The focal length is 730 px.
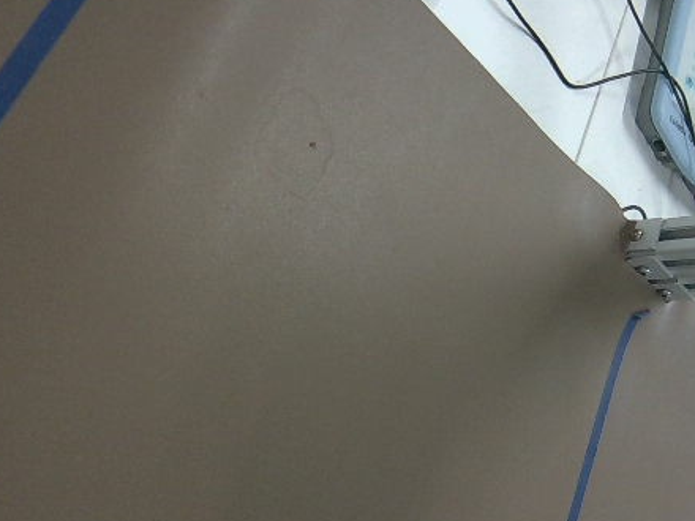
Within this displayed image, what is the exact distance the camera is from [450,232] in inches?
16.35

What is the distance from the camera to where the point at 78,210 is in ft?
0.963

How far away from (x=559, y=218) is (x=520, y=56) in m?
0.214

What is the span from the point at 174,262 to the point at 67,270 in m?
0.044

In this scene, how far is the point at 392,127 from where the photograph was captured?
1.296 ft

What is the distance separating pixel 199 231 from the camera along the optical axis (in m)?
0.324

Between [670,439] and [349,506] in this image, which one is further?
[670,439]

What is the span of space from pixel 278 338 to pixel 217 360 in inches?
1.28

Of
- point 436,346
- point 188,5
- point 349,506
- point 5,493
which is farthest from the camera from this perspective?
point 436,346

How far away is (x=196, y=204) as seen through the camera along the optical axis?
1.063 ft

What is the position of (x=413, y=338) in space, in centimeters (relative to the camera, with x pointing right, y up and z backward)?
(3.5, -4.2, -39.1)

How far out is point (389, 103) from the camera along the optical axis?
39.5 centimetres

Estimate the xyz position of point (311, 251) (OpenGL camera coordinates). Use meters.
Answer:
(-0.017, 0.004, -0.358)

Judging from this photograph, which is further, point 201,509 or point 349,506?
point 349,506

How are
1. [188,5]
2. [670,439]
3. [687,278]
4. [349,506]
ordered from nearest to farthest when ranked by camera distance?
[188,5] < [349,506] < [687,278] < [670,439]

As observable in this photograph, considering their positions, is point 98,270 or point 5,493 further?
point 98,270

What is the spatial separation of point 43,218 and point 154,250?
44 millimetres

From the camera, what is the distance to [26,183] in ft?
0.928

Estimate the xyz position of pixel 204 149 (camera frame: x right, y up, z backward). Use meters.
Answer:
(-0.063, 0.049, -0.328)

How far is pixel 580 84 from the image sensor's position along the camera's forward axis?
2.224ft

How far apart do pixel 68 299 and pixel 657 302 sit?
418mm

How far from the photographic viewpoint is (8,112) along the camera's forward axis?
282 millimetres

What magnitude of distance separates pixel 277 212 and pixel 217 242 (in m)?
0.035
